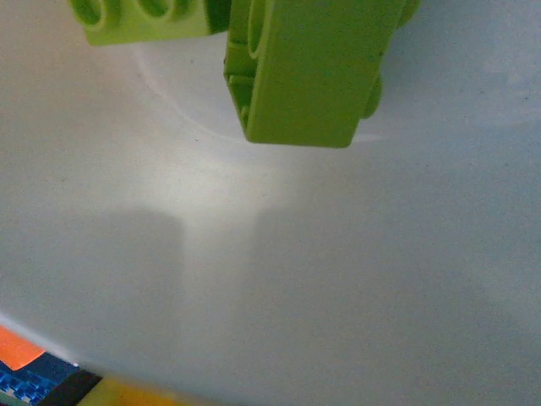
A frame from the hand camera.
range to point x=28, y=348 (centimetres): 19.3
